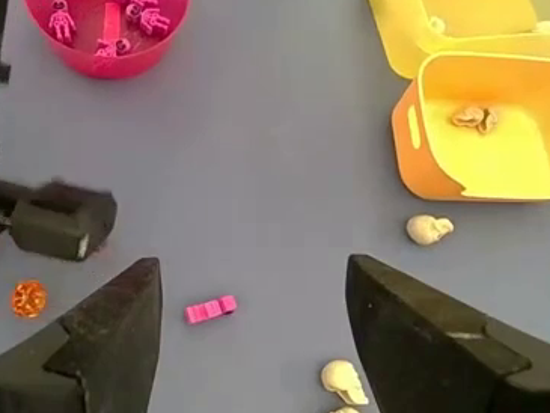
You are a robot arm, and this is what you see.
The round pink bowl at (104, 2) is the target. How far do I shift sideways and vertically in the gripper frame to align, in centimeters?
9.1 centimeters to the left / 6.9 centimeters up
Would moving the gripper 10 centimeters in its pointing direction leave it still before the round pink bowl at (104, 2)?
yes
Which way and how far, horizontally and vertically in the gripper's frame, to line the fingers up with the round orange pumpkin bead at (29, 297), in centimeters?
12.1 centimeters to the left / 10.7 centimeters down
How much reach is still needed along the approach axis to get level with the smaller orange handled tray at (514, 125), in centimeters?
31.3 centimeters
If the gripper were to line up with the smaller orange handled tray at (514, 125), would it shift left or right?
right
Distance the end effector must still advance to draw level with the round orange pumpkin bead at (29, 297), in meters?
0.170 meters
